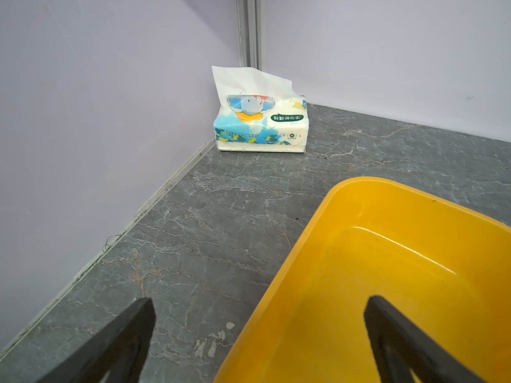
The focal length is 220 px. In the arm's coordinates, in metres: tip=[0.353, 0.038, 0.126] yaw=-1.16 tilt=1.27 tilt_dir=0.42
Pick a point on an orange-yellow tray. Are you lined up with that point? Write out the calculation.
Orange-yellow tray: pixel (388, 241)
Where the gripper would land, going straight down: (255, 348)
Error right in the image ≈ 0.141 m
Error up in the image ≈ 0.094 m
Image right, in the arm's axes = (cos(yaw), sin(yaw)) = (cos(-1.16), sin(-1.16)) = (0.399, -0.917)
Image up, in the arm's axes = (-sin(yaw), cos(yaw)) = (0.917, 0.399)
Move = error right × image right + error up × image up = 0.141 × (0.399, -0.917) + 0.094 × (0.917, 0.399) = (0.142, -0.092) m
New position = tip + move = (0.353, 0.038) + (0.142, -0.092) = (0.495, -0.054) m
Length of the move = √(0.142² + (-0.092)²) = 0.169 m
Lined up (within 0.02 m)? 0.169 ≥ 0.02, so no
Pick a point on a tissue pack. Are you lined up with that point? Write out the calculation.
Tissue pack: pixel (262, 117)
Where the gripper would land, going straight down: (255, 348)
Error right in the image ≈ 0.014 m
Error up in the image ≈ 0.258 m
Image right, in the arm's axes = (cos(yaw), sin(yaw)) = (cos(-1.16), sin(-1.16)) = (0.399, -0.917)
Image up, in the arm's axes = (-sin(yaw), cos(yaw)) = (0.917, 0.399)
Move = error right × image right + error up × image up = 0.014 × (0.399, -0.917) + 0.258 × (0.917, 0.399) = (0.242, 0.090) m
New position = tip + move = (0.353, 0.038) + (0.242, 0.090) = (0.595, 0.128) m
Length of the move = √(0.242² + 0.090²) = 0.258 m
Lined up (within 0.02 m)? 0.258 ≥ 0.02, so no
